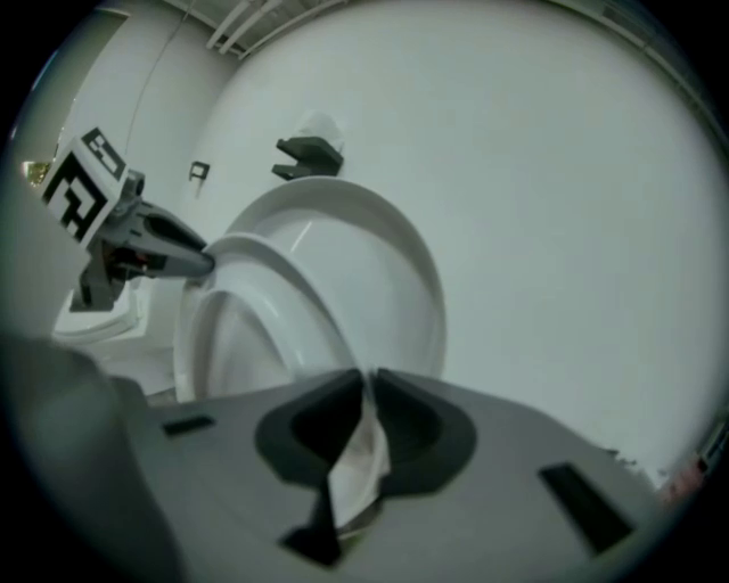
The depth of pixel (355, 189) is 15.8 cm.
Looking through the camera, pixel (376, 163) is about 33.6 cm away.
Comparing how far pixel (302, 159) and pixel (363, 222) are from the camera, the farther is pixel (302, 159).
